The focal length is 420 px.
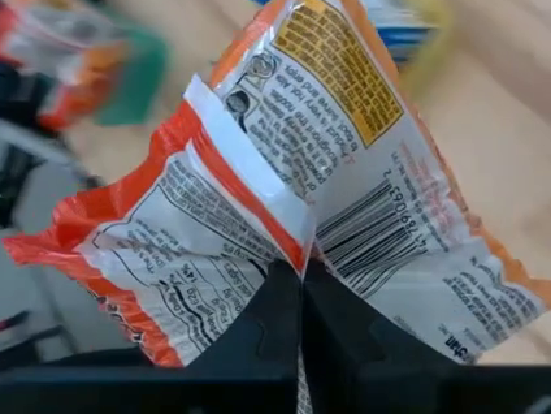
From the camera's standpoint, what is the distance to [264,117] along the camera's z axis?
0.11 meters

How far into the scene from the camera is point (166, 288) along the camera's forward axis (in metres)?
0.12

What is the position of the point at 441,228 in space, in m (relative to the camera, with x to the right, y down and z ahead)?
(0.049, 0.006, 0.125)

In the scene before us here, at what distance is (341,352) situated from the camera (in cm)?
6.6

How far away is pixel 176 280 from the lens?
12.1cm

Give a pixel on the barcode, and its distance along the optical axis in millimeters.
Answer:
[372,237], 121 millimeters

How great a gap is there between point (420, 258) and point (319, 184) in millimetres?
41

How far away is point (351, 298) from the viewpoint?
0.268 ft

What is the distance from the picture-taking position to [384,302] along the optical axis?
12.6 cm

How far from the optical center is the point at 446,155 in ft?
1.14

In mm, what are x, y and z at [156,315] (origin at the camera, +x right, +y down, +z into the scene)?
(-35, 32, 123)

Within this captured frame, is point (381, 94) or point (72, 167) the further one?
point (72, 167)

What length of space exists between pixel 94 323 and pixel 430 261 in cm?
242.0

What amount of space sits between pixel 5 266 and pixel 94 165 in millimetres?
2743

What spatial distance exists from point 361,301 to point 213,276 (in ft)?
0.17

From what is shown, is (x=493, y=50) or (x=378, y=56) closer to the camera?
(x=378, y=56)

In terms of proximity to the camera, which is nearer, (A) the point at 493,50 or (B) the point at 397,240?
(B) the point at 397,240

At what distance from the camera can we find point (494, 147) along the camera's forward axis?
32.7 cm
